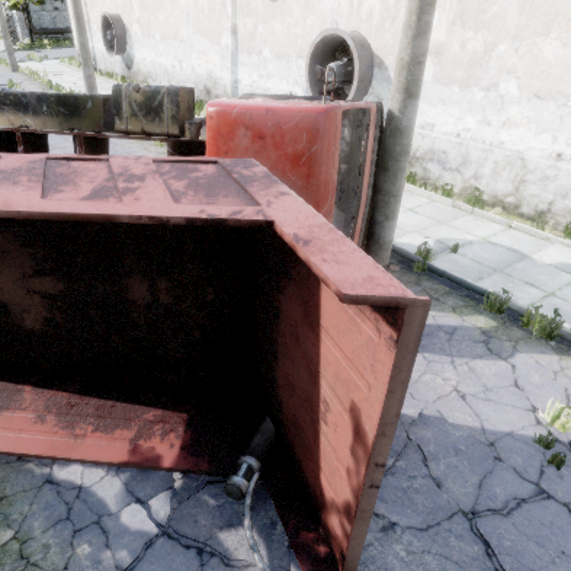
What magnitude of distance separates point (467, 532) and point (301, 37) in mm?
15062

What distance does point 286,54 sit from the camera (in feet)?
53.7

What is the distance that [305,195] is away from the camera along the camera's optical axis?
659cm

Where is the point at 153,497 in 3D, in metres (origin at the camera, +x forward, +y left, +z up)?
(4.78, 1.45, -2.32)

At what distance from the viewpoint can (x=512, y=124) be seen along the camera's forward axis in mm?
11379

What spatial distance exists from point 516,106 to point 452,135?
1.61 meters

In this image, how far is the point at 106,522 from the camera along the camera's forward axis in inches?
175

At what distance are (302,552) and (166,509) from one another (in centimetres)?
148

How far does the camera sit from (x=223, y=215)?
345cm

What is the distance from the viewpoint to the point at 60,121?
927 cm

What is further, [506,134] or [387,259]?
[506,134]

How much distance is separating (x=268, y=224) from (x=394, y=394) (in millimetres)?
1464

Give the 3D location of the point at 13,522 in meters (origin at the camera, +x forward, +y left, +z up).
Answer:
(4.39, 2.84, -2.48)

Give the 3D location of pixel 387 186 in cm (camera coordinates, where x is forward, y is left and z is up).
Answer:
(855, -172, 168)

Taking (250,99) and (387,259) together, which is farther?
(387,259)

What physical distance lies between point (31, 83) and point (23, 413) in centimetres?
2852

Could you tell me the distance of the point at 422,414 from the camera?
6.00 m

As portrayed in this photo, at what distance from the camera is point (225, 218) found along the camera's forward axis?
3420 mm

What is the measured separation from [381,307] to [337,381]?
0.95 metres

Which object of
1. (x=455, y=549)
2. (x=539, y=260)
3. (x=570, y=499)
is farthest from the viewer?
(x=539, y=260)

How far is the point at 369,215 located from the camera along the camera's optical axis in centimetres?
889

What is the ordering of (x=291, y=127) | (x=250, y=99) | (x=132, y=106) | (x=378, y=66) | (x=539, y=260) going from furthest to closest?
(x=378, y=66)
(x=539, y=260)
(x=132, y=106)
(x=250, y=99)
(x=291, y=127)
